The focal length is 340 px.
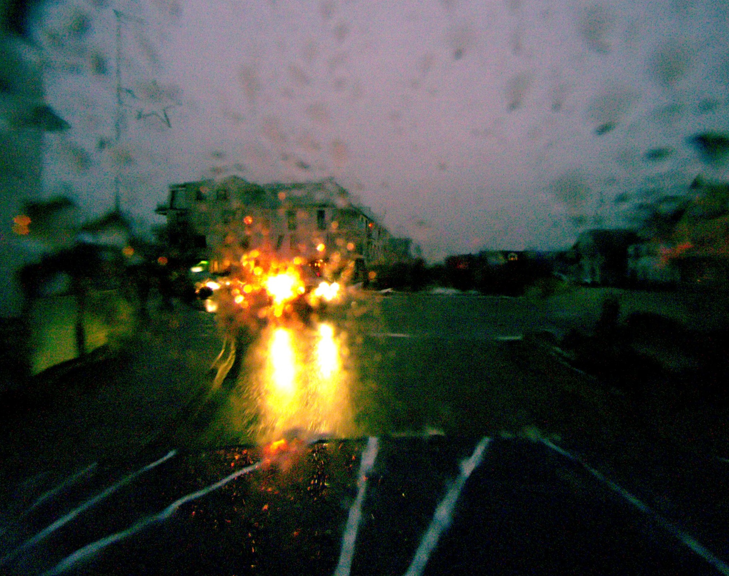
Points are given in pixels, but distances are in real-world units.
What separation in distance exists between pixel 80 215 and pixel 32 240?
3450 mm

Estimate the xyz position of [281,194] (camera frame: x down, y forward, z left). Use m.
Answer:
(-12.40, 44.13, 11.05)

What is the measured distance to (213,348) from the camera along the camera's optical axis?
663 cm

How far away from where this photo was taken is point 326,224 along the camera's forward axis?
1632 inches

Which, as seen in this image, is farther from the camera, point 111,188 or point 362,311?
point 362,311

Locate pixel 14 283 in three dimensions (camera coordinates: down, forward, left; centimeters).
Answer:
(-8, 562, 567)

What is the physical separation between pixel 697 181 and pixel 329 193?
132ft

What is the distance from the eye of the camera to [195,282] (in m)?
19.2

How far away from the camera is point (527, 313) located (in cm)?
1115

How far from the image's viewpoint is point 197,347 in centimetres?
667

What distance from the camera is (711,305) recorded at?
12.3 meters

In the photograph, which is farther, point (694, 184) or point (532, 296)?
point (694, 184)

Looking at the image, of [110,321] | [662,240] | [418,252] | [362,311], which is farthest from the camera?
[418,252]

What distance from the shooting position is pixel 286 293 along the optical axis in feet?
36.6

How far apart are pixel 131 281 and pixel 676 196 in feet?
199

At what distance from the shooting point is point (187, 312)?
1161cm

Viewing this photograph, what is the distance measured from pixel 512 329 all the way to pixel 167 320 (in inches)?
373

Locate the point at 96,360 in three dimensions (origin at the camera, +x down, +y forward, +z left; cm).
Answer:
(106, 517, 398)

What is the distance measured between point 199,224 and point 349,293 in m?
34.6

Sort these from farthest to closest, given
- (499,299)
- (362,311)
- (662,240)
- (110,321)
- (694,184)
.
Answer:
(662,240) > (694,184) > (499,299) > (362,311) > (110,321)

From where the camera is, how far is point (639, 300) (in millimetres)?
14003

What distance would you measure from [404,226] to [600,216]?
26389 millimetres
